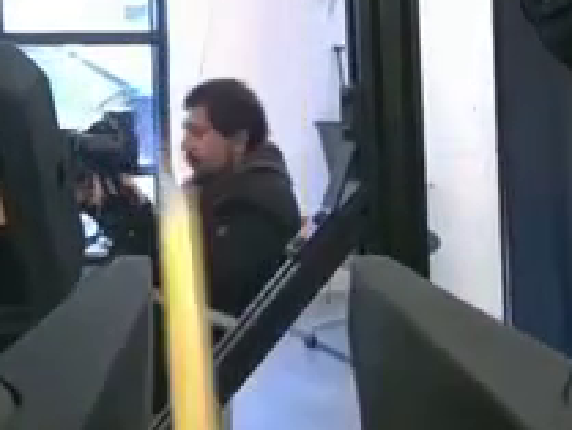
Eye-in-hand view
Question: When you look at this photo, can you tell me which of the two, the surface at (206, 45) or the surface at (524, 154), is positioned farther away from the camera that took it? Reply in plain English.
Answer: Comparing the surface at (206, 45) with the surface at (524, 154), the object at greater depth is the surface at (206, 45).

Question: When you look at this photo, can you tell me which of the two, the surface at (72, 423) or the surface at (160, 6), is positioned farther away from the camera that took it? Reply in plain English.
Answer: Comparing the surface at (72, 423) with the surface at (160, 6), the object at greater depth is the surface at (160, 6).

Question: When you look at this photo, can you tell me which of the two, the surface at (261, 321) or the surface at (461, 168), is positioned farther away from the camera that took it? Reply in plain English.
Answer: Comparing the surface at (261, 321) with the surface at (461, 168), the object at greater depth is the surface at (461, 168).

